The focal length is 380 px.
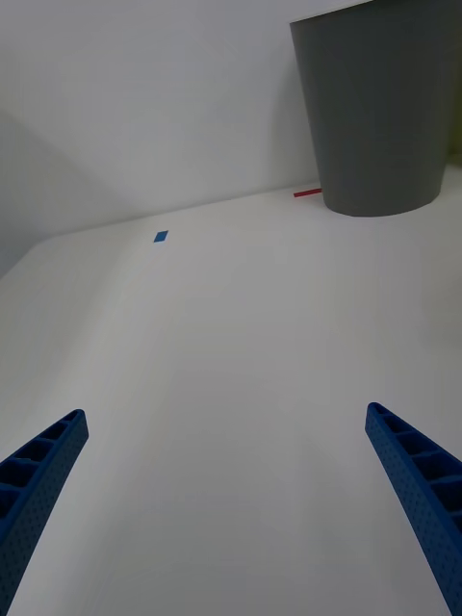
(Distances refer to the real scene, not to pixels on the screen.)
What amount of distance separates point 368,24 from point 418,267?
0.771 feet

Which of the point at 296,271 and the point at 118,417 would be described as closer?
the point at 118,417

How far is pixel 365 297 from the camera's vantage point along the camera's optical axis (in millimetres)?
357

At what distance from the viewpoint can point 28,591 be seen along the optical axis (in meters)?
0.22

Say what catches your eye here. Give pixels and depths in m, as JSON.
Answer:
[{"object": "gray bin", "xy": [383, 112], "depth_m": 0.405}]

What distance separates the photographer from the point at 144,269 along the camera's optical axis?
0.52 m

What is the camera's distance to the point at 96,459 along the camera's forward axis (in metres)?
0.28

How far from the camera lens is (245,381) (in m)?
0.31

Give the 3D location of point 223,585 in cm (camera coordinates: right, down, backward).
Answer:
(-0.3, 14.4, -19.6)

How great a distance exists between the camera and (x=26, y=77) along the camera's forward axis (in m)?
0.57

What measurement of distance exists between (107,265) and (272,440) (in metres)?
0.41

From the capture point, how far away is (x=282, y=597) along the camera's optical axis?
0.19 metres

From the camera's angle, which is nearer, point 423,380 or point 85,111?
point 423,380

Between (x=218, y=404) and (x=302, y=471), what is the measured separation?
3.38 inches

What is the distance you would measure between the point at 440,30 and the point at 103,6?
17.00 inches

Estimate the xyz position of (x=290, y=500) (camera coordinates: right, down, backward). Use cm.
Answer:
(3.6, 11.3, -22.2)

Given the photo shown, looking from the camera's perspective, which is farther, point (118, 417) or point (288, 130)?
point (288, 130)

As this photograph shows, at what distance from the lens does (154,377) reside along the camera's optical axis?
33.9 centimetres
